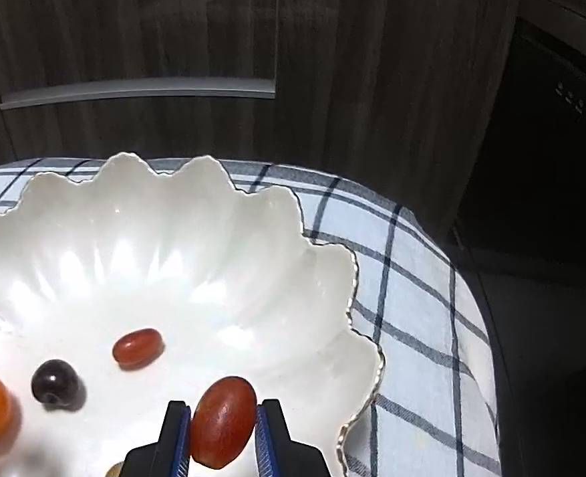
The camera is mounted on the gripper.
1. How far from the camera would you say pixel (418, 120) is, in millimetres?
Approximately 746 millimetres.
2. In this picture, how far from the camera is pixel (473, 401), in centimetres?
Maybe 22.1 centimetres.
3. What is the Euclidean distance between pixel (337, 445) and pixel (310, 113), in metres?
Estimated: 0.681 metres.
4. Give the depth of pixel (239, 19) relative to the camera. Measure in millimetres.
The depth is 629 millimetres.
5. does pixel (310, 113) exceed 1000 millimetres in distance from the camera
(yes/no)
No
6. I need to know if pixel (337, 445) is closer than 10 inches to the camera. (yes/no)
Yes
